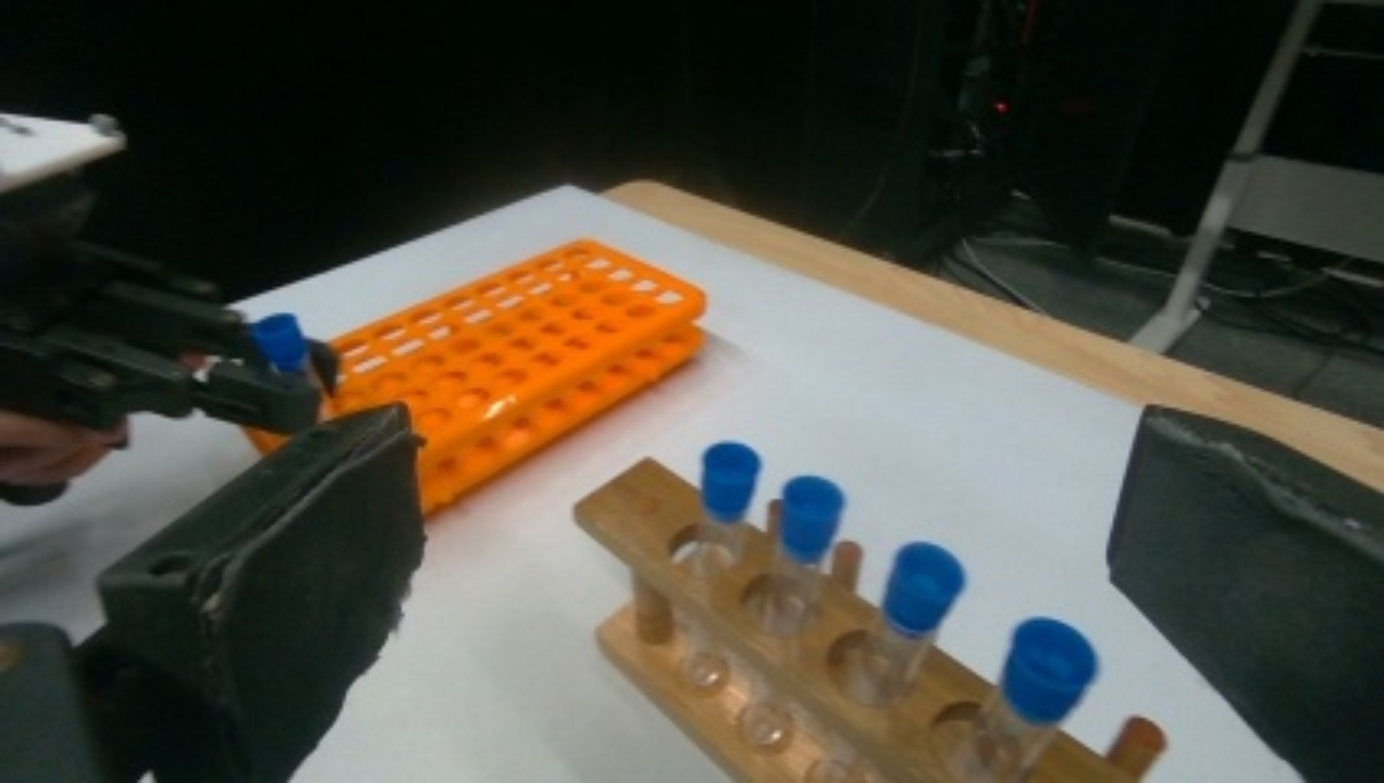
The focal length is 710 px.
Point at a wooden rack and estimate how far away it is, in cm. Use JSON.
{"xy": [641, 513], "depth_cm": 23.3}
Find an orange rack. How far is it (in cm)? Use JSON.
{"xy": [517, 353], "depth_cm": 38.1}
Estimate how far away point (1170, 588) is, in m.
0.080
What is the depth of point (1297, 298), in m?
1.676
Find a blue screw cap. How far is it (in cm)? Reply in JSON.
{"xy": [729, 461], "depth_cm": 19.6}
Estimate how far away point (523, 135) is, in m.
1.422
